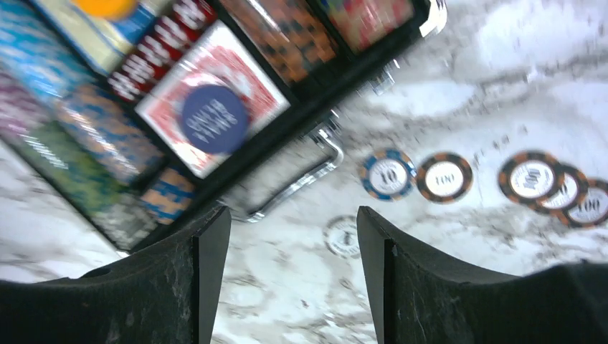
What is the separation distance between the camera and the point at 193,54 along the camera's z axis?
0.667ft

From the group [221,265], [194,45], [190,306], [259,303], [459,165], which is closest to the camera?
[190,306]

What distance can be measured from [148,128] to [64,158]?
0.212ft

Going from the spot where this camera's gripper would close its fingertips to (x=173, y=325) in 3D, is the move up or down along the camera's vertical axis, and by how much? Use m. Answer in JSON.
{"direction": "down", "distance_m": 0.023}

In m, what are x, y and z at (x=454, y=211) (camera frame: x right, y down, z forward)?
(0.116, 0.029, 0.243)

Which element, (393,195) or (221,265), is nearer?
(221,265)

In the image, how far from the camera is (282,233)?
0.892 ft

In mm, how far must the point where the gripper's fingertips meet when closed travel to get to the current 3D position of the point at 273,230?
129

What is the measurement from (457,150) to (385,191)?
61 millimetres

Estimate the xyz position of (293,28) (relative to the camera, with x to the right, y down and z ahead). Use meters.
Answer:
(-0.007, -0.080, 0.171)

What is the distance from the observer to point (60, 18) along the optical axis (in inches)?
8.06

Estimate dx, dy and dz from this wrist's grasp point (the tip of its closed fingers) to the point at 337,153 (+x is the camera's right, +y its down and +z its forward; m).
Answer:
(0.028, -0.034, 0.080)

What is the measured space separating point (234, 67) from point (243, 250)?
0.162 meters

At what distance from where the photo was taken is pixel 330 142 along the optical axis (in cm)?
23.1

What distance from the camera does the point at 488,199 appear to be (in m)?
0.236

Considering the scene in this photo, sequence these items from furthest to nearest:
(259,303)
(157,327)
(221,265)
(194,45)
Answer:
(259,303) > (194,45) > (221,265) > (157,327)

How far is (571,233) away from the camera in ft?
0.775

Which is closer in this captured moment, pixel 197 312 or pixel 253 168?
pixel 197 312

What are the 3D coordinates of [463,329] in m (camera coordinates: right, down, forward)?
(0.029, 0.028, 0.056)

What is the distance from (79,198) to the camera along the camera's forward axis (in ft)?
0.758

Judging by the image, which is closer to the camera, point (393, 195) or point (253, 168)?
point (253, 168)

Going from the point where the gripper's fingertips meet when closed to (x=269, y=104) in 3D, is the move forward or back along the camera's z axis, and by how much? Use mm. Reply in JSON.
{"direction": "forward", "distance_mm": 59}

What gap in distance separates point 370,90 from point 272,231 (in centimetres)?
14.2

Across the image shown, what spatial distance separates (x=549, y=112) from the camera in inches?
8.23

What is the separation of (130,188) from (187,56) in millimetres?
109

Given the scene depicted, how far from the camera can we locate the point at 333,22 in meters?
0.175

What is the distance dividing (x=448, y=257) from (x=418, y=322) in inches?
0.97
